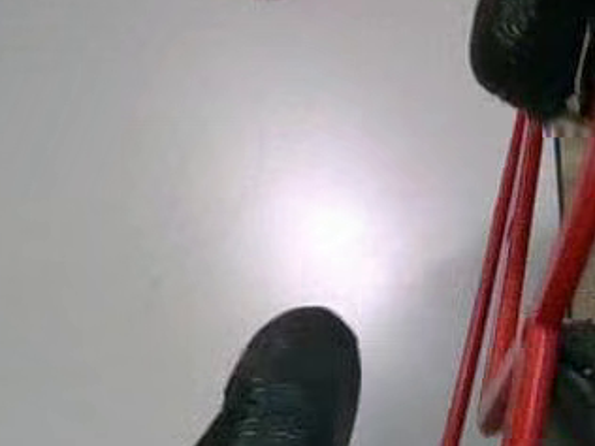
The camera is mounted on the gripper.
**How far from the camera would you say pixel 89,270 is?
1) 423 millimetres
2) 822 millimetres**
1

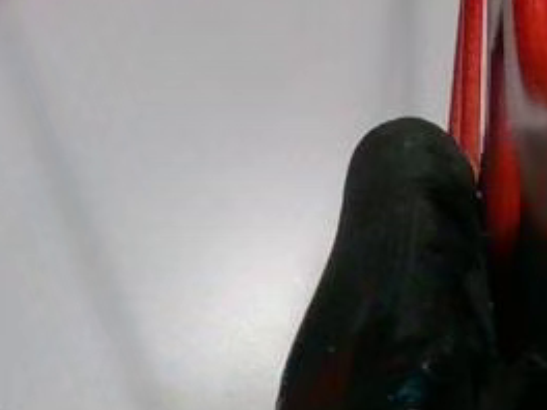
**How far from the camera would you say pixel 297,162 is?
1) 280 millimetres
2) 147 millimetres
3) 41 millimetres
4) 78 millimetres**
1

